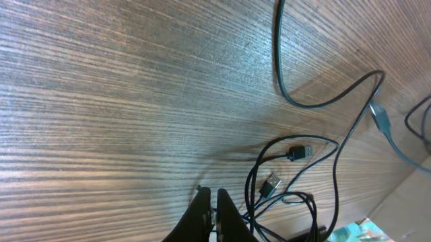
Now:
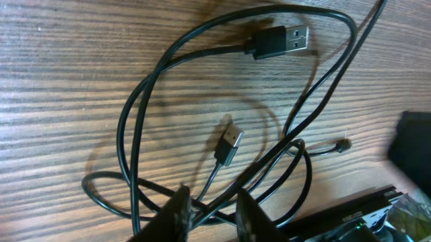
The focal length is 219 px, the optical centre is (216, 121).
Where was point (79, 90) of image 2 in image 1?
[219, 164]
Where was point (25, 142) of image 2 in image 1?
[180, 188]
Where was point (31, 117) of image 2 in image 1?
[192, 176]
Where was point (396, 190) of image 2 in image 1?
[326, 229]
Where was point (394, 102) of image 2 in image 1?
[340, 174]
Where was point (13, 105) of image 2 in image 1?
[191, 170]
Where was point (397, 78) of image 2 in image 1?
[344, 162]
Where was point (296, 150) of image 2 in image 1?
[287, 199]
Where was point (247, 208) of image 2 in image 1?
on the gripper
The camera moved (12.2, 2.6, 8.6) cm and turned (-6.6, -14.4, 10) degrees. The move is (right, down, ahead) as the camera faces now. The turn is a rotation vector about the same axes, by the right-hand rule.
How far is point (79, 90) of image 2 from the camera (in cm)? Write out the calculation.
Same point in image 1: (219, 164)
Lens distortion: small
Corrected for the turn = (219, 164) rotated by (6.6, 14.4, -10) degrees = (280, 133)
Disparity in x = 280 − 79 = 201 px
Pixels from centre = 280 − 216 = 64 px
Depth = (focal length × move right − pixels from centre × move ahead) / disparity = (219 × 12.2 − 64 × 8.6) / 201 = (2671.8 − 550.4) / 201 = 2121.4 / 201 = 10.6 cm
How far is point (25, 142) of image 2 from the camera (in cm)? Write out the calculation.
Same point in image 1: (180, 188)
Lens distortion: small
Corrected for the turn = (180, 188) rotated by (6.6, 14.4, -10) degrees = (245, 161)
Disparity in x = 245 − 25 = 220 px
Pixels from centre = 245 − 216 = 29 px
Depth = (focal length × move right − pixels from centre × move ahead) / disparity = (219 × 12.2 − 29 × 8.6) / 220 = (2671.8 − 249.4) / 220 = 2422.4 / 220 = 11.0 cm
